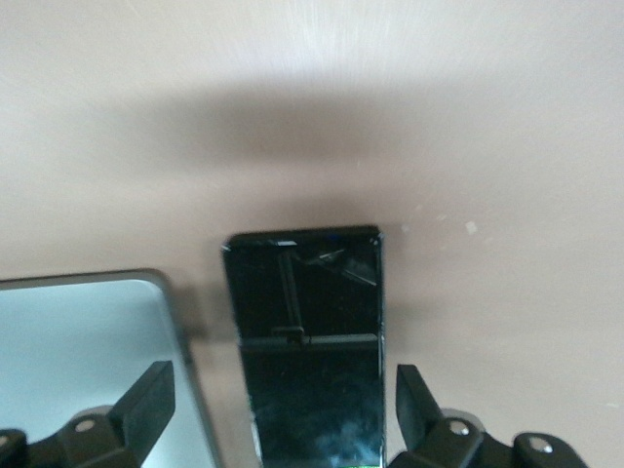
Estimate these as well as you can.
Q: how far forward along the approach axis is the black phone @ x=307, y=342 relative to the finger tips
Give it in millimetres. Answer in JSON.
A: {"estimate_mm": 17}
